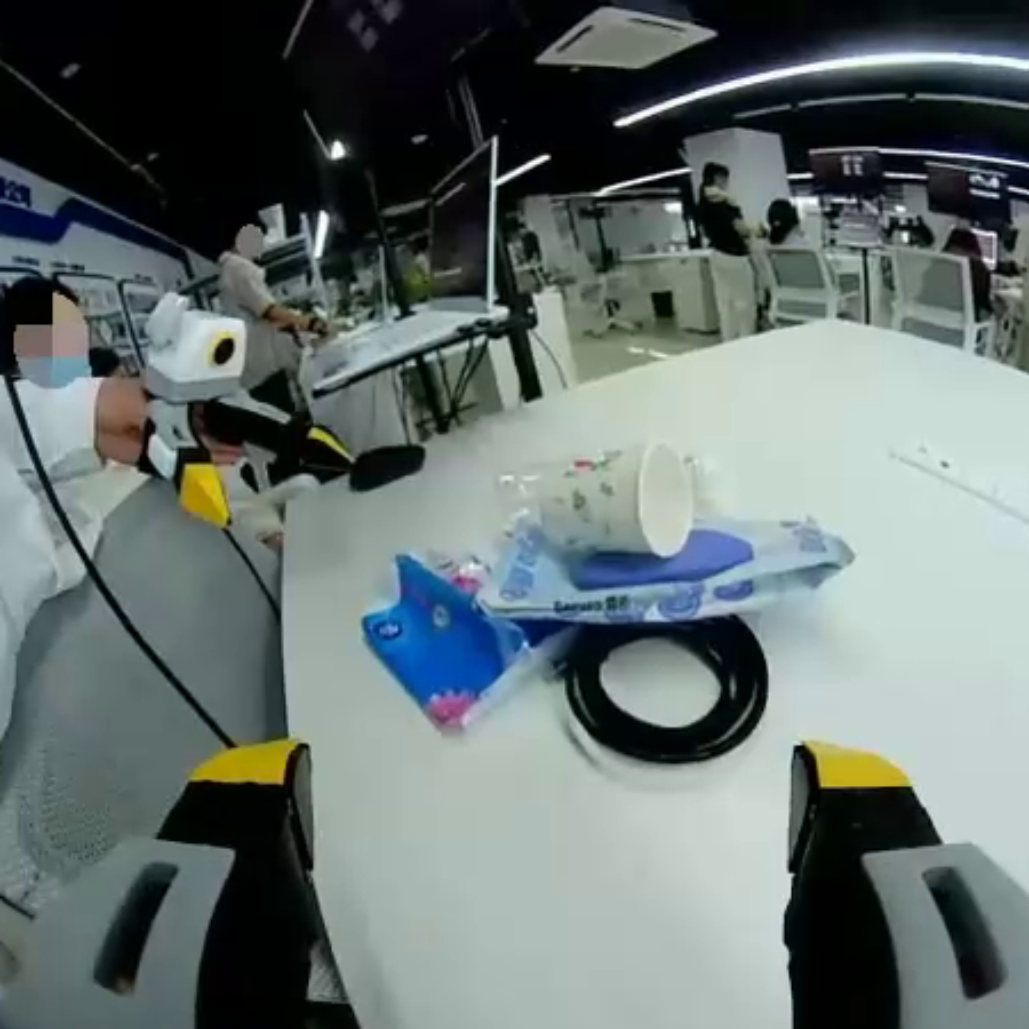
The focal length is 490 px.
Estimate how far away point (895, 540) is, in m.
0.297
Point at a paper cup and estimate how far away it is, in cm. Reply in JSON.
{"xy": [623, 501], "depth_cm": 27.1}
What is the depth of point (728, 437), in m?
0.485
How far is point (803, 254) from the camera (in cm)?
216.2
